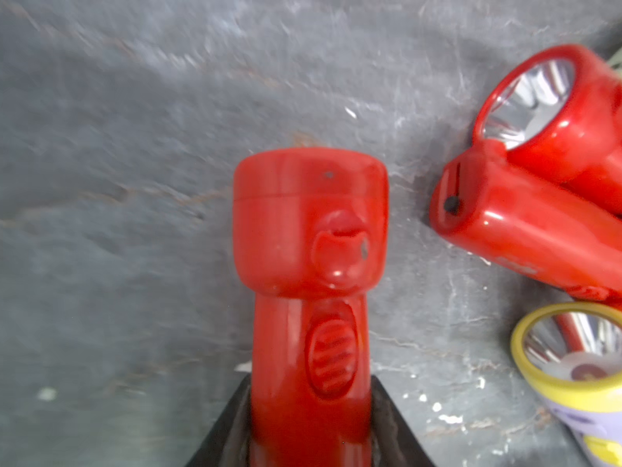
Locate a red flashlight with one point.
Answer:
[308,227]

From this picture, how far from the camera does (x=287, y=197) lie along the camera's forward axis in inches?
2.37

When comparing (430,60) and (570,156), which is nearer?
(570,156)

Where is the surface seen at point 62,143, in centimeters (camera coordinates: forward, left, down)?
(8.6, 8.1, -2.7)

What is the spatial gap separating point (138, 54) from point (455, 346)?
0.569 ft

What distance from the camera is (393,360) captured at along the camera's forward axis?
0.116 metres

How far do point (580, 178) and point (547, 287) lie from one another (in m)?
0.061

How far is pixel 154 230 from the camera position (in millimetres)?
92

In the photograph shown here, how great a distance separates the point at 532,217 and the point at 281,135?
0.099 meters

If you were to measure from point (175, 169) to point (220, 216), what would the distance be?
2.2 centimetres

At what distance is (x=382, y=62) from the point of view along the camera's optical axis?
0.119 meters

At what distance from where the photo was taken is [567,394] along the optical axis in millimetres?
101

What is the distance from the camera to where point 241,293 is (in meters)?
0.099

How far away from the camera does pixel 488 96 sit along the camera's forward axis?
0.414 ft

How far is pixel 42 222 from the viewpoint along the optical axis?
8.4 centimetres

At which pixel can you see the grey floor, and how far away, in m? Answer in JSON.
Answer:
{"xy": [82, 201], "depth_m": 0.087}

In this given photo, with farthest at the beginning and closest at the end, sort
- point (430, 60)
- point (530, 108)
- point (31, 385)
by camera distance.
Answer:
point (430, 60) → point (530, 108) → point (31, 385)

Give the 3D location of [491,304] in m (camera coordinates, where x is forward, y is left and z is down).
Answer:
(0.131, -0.092, 0.034)
